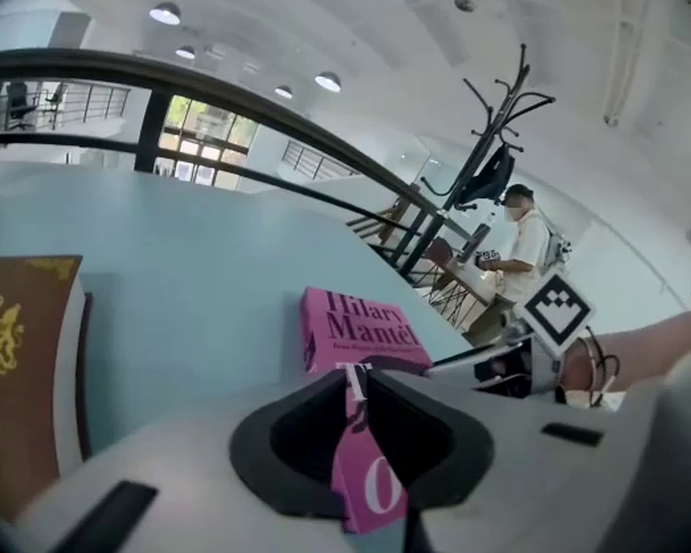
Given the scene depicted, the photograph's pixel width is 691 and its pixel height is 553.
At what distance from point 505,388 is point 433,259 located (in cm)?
116.7

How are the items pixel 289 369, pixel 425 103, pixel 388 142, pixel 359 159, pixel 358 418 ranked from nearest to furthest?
pixel 358 418
pixel 289 369
pixel 359 159
pixel 425 103
pixel 388 142

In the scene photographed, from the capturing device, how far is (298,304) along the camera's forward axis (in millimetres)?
272

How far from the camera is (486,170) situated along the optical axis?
60.3 cm

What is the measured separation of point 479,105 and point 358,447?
4.17 metres

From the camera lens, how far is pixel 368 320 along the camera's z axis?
253 millimetres

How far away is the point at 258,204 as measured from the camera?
0.51 metres

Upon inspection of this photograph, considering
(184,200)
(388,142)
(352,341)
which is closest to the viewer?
(352,341)

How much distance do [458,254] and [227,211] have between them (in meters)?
2.51

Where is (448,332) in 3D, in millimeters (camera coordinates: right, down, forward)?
(236, 133, 420)

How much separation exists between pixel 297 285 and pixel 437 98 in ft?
14.18

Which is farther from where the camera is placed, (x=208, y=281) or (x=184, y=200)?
(x=184, y=200)

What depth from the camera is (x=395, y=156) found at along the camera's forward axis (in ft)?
12.28

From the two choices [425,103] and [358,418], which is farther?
[425,103]

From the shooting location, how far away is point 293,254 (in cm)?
38.1

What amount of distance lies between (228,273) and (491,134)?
92.0 cm

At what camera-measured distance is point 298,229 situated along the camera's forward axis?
0.49 meters

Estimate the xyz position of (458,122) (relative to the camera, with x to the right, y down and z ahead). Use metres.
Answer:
(1.853, -2.574, 2.481)

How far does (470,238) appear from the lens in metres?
2.08

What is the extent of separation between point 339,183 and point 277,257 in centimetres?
238.0

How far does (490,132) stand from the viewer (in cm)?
52.9

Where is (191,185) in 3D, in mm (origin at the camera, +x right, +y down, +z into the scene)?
(-389, -223, 405)

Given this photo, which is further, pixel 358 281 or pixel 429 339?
pixel 358 281
